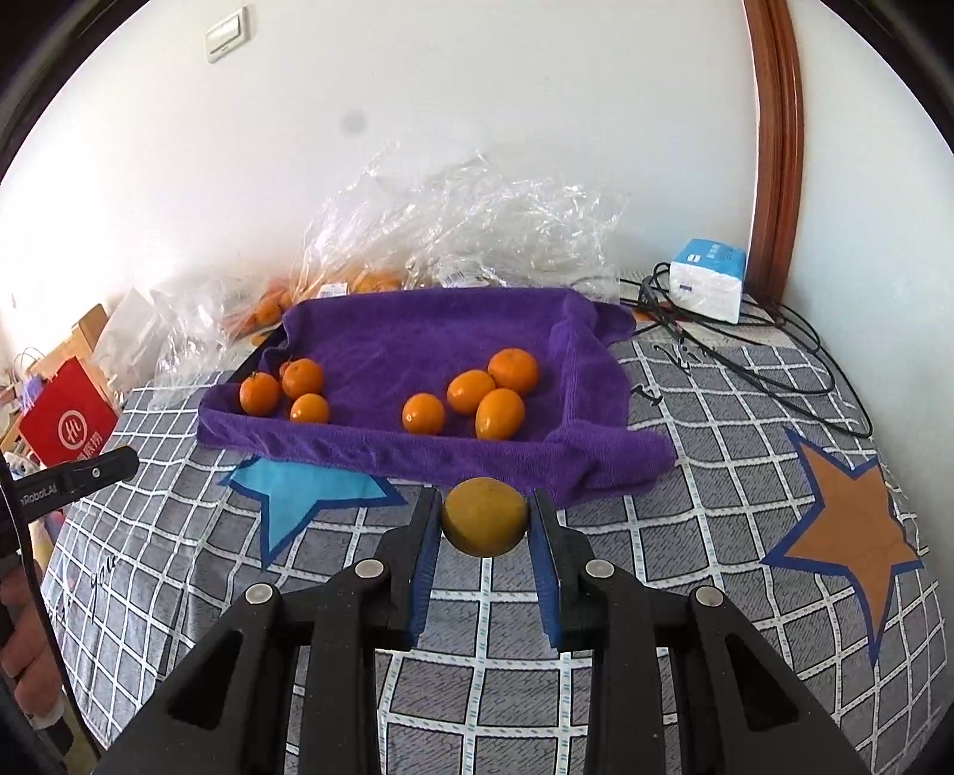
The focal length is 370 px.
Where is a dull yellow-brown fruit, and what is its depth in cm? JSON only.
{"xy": [485, 515], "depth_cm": 10.4}
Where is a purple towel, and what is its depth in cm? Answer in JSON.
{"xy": [382, 348], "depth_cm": 36.2}
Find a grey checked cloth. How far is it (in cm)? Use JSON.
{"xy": [498, 711], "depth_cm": 12.9}
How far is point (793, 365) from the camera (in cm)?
28.4
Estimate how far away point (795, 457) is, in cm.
20.3
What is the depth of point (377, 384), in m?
0.320
